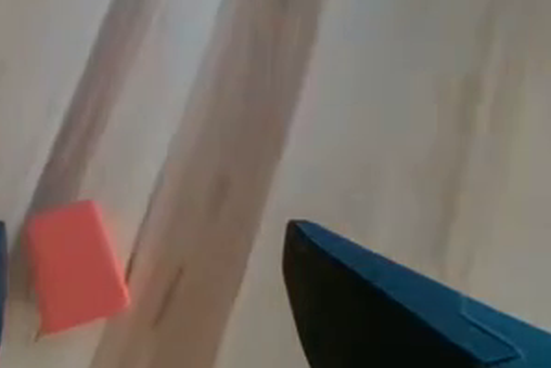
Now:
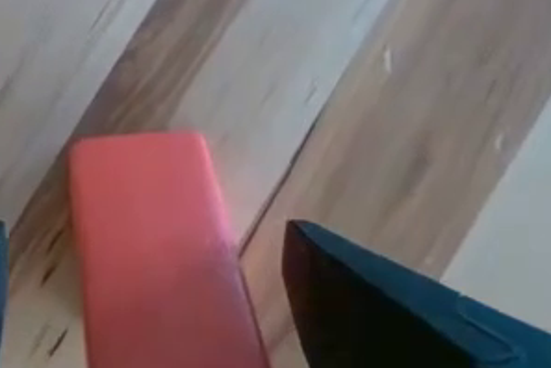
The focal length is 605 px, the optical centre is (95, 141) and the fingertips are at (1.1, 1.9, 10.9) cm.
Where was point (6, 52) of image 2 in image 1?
out of view
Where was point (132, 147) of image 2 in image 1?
[55, 214]
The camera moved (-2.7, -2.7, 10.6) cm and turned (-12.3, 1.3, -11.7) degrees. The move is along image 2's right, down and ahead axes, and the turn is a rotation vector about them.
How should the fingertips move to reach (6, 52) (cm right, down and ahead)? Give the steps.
In image 1: out of view, so can't triangulate
Depth by eye ≈ 12.8 cm
Right of the camera = (x − centre x) × depth ÷ focal length = (6 − 95) × 12.8 ÷ 605 = -1.9 cm
Down from the camera = (y − centre y) × depth ÷ focal length = (52 − 141) × 12.8 ÷ 605 = -1.9 cm
From the fingertips = (right, down, depth) − fingertips = (-1.9, -1.9, 12.8) − (1.1, 1.9, 10.9) = (-3.0, -3.8, 1.9) cm
If I closed now, would that point be between the fingertips? no
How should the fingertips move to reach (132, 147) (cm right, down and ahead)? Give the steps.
In image 1: (55, 214)
Lens distortion: small
Without the rotation = (55, 214) rotated by (12.3, -1.3, 11.7) degrees = (41, 73)
Parallax in x = 41 − 132 = -91 px
Pixels from centre = 41 − 95 = -54 px
Depth = (focal length × move right − pixels from centre × move ahead) ÷ parallax = (605 × (-2.7) − (-54) × 10.6) ÷ (-91) = (-1633.5 − (-572.4)) ÷ (-91) = -1061.1 ÷ (-91) = 11.7 cm
Right of the camera = (x − centre x) × depth ÷ focal length = (132 − 95) × 11.7 ÷ 605 = 0.7 cm
Down from the camera = (y − centre y) × depth ÷ focal length = (147 − 141) × 11.7 ÷ 605 = 0.1 cm
From the fingertips = (right, down, depth) − fingertips = (0.7, 0.1, 11.7) − (1.1, 1.9, 10.9) = (-0.4, -1.8, 0.8) cm
If I closed now, would that point be between the fingertips? maybe
